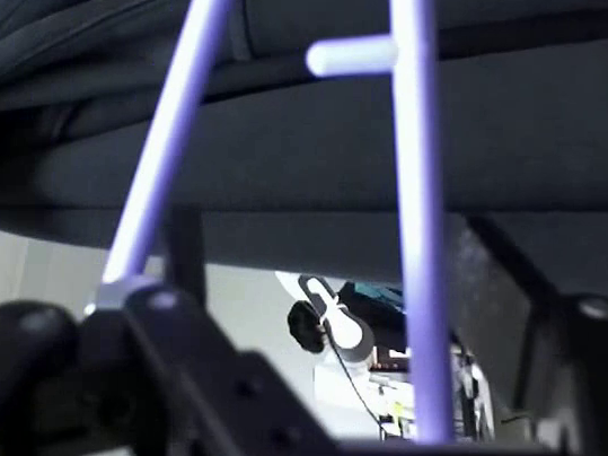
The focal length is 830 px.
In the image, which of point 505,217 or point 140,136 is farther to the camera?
point 140,136

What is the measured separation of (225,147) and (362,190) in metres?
0.06

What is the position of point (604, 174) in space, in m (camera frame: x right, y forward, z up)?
(0.100, 0.299, 0.019)

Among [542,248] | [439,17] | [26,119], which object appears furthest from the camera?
[26,119]

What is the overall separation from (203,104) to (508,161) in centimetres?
13.0

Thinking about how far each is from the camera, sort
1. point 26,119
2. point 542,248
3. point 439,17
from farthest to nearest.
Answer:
point 26,119
point 439,17
point 542,248

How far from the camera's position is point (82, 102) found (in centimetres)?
35.5

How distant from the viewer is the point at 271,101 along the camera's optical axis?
1.100 feet

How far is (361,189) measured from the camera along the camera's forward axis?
310 mm

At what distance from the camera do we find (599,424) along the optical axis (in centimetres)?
9.9

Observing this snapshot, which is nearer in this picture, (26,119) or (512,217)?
(512,217)

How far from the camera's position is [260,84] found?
0.34 meters

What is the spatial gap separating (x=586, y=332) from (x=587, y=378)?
20 mm

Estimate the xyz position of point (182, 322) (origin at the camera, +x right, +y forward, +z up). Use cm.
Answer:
(-1.8, 11.9, -1.4)

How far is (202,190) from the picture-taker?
33.0 cm

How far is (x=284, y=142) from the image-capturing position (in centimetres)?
32.4

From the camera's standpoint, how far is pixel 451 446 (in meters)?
0.10

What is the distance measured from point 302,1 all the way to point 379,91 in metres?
0.05

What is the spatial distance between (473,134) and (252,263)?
3.66 inches

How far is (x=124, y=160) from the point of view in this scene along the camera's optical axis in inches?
13.29

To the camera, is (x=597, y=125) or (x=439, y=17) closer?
(x=597, y=125)

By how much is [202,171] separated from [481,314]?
0.19 metres

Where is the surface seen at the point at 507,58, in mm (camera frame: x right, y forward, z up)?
(73, 314, 63)
